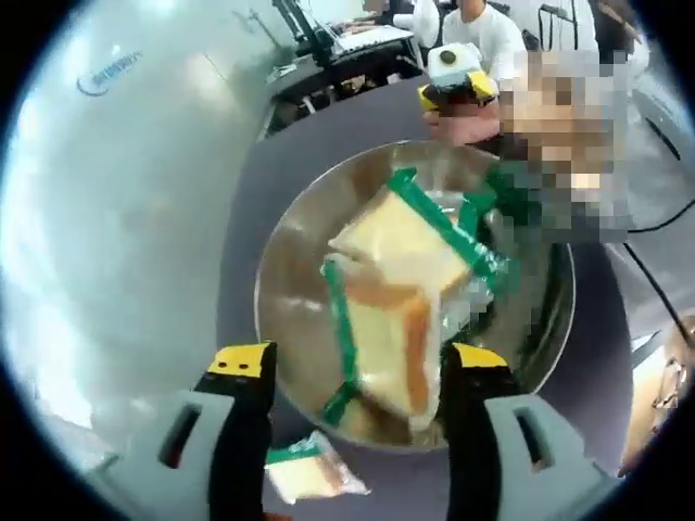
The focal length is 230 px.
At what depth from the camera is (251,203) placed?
562 millimetres

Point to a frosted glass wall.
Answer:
(98,217)

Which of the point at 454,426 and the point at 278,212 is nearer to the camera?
the point at 454,426

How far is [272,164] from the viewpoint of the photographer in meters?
0.619

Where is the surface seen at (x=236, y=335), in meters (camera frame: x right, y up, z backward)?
(-0.230, -0.150, -0.385)

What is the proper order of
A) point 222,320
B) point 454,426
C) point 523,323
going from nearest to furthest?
point 454,426
point 523,323
point 222,320

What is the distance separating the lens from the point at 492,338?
215 mm

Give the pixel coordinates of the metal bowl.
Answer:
(285, 294)

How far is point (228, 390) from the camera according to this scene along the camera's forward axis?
6.1cm

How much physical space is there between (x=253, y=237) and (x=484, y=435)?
1.730ft

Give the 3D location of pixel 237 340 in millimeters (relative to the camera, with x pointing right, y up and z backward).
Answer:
(-225, -157, -379)

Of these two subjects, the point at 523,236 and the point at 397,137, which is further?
the point at 397,137

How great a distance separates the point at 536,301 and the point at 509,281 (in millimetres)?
46

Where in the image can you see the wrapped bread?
[396, 310]

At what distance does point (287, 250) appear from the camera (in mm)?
247

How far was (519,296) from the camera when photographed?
0.223 m

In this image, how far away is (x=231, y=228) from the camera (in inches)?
21.79

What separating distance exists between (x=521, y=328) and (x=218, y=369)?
285 millimetres

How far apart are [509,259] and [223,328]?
52.2 cm

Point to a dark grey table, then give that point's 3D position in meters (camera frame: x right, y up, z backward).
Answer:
(245, 227), at (-0.269, 0.076, -0.520)

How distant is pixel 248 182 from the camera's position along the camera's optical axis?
0.637m
